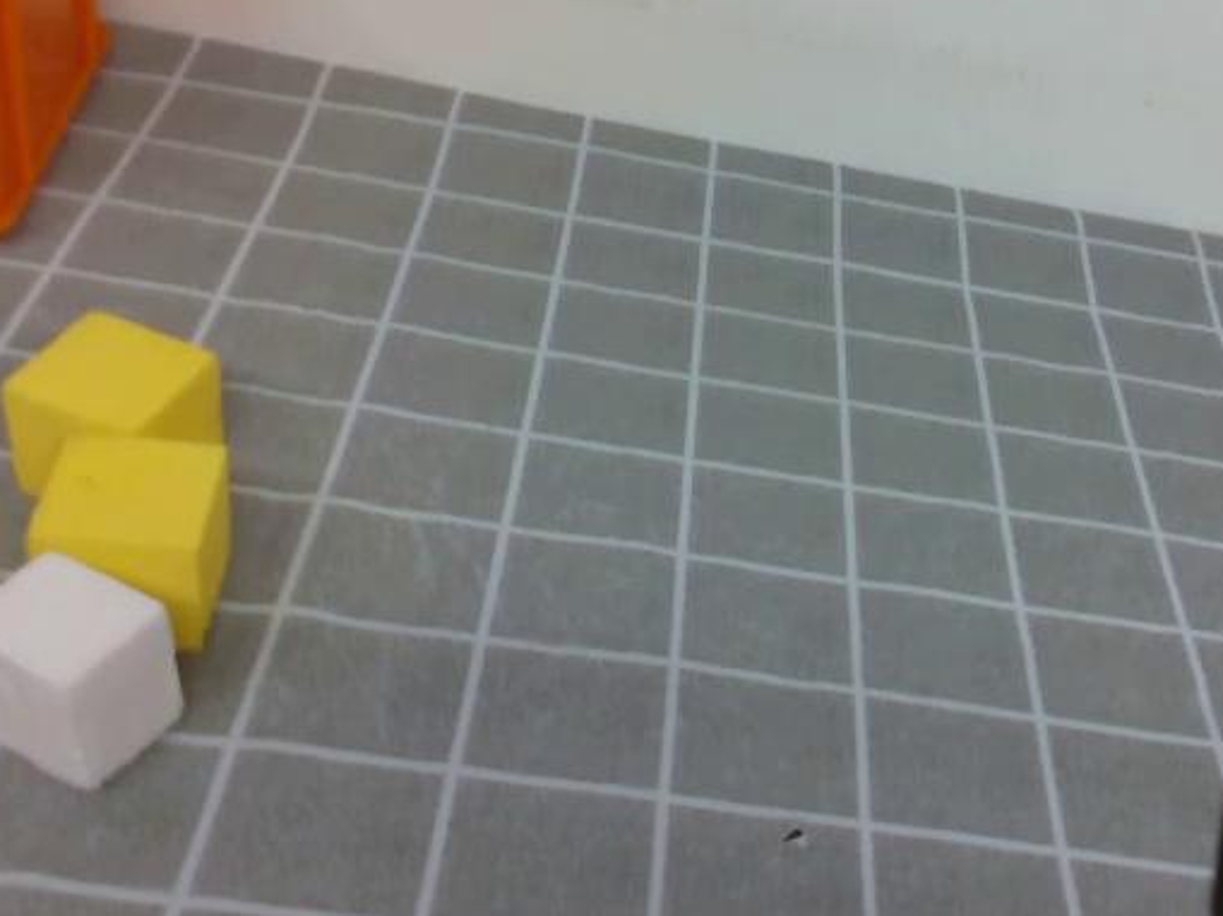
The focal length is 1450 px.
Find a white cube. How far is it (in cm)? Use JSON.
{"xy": [73, 667], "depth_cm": 30.1}
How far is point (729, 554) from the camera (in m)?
0.431
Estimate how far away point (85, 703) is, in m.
0.306
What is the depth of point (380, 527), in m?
0.406
